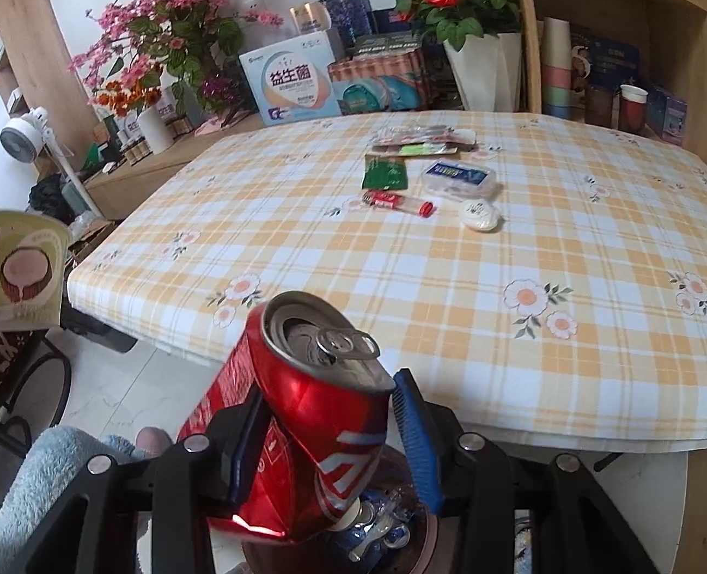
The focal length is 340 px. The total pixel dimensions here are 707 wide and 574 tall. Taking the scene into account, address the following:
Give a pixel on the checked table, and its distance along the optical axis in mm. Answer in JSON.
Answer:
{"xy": [442, 297], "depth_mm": 271}

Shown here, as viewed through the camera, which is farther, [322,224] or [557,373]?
[322,224]

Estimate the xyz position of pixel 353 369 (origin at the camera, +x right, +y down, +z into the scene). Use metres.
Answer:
(0.000, 0.026, 0.104)

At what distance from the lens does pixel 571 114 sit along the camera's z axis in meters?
0.55

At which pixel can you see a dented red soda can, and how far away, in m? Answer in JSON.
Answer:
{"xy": [306, 428], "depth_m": 0.088}

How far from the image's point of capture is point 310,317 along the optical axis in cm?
12.5

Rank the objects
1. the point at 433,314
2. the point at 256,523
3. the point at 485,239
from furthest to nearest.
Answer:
the point at 485,239 → the point at 433,314 → the point at 256,523

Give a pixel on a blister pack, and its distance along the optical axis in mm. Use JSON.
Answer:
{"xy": [458, 177], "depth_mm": 349}

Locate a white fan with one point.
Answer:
(31, 136)

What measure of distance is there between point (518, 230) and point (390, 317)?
0.17m

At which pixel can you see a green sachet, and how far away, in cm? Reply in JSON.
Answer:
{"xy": [385, 172], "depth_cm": 41.9}

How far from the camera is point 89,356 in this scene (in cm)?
105.7

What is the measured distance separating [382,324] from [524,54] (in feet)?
2.15

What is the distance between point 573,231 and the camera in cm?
29.2

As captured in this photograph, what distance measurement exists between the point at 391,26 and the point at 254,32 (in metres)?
0.54

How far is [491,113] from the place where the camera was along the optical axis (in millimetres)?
558

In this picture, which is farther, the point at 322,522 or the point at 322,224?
the point at 322,224

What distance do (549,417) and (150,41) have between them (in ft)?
4.41

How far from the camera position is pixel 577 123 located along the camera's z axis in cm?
48.9

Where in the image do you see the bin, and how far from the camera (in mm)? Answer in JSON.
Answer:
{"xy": [339, 564], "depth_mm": 445}

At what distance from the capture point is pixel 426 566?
11.22 inches

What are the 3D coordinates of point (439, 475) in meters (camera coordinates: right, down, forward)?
(0.021, 0.044, 0.068)

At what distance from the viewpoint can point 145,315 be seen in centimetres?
35.3
